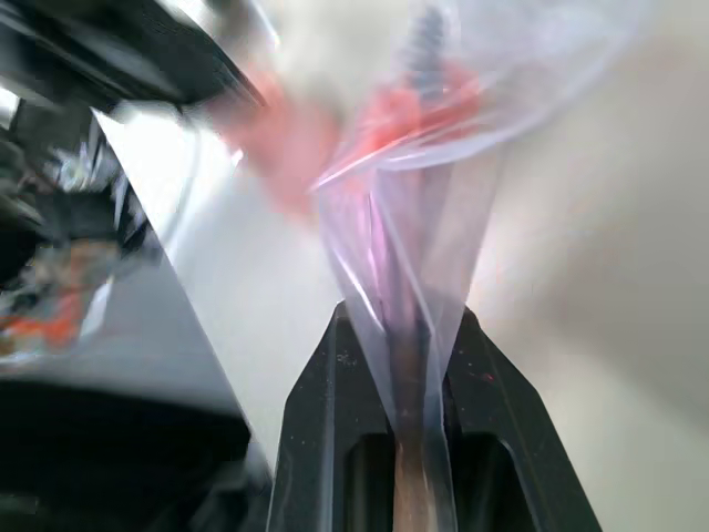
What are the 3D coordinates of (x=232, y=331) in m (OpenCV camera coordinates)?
(-0.073, 0.042, 0.260)

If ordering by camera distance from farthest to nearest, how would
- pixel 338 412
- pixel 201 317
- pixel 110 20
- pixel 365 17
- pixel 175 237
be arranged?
pixel 175 237
pixel 201 317
pixel 365 17
pixel 110 20
pixel 338 412

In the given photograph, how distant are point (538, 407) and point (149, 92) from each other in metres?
0.141

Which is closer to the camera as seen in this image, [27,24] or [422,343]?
[422,343]

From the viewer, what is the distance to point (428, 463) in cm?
6.3

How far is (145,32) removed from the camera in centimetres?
12.9

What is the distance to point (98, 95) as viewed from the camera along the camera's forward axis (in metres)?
0.143

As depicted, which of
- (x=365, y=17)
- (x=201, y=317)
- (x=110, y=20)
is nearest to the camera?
(x=110, y=20)

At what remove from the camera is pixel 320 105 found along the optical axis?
23.4cm

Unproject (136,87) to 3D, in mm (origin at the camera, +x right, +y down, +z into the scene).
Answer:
(-69, -56, 137)

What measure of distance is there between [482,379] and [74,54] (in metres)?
0.149

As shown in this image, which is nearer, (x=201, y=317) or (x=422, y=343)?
(x=422, y=343)

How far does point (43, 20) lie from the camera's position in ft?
0.412

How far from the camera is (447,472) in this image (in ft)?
0.203

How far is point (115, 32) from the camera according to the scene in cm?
12.8

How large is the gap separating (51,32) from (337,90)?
0.130m

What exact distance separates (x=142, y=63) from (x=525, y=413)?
5.50 inches

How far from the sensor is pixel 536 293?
0.428ft

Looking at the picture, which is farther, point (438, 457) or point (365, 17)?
point (365, 17)

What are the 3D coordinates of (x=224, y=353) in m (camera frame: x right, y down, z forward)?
(-0.079, 0.055, 0.264)

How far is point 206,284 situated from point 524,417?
0.885 feet

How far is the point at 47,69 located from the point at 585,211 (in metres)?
0.172

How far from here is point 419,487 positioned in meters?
0.063
